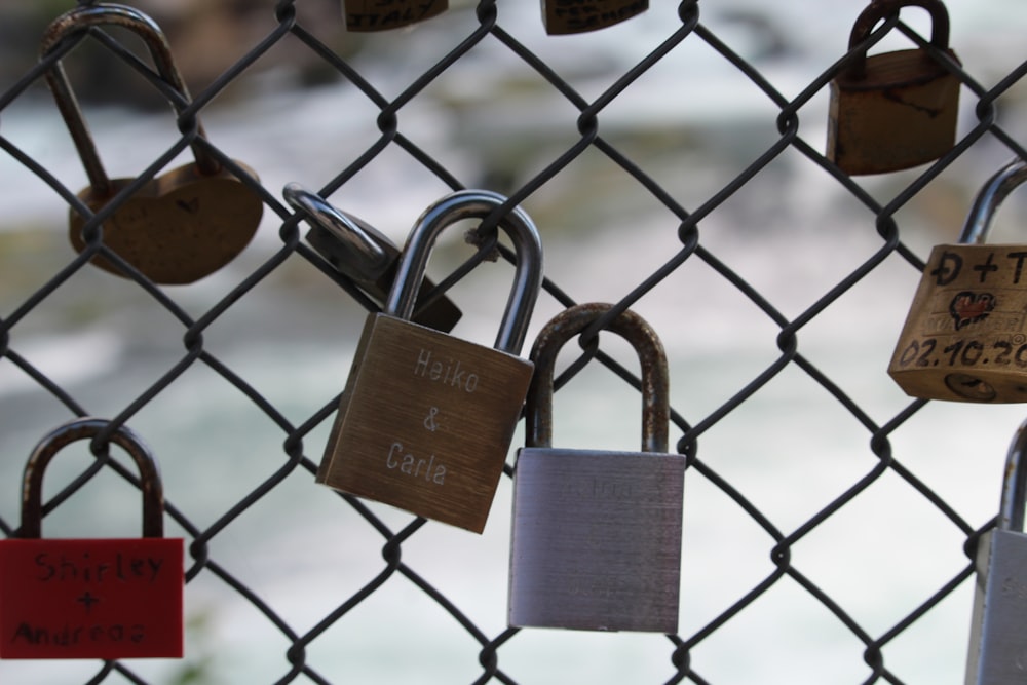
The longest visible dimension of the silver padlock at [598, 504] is 75 millimeters.
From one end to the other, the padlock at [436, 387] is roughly 74 millimeters.
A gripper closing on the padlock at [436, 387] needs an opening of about 39 millimeters.
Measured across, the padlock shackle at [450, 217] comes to 33 millimeters.
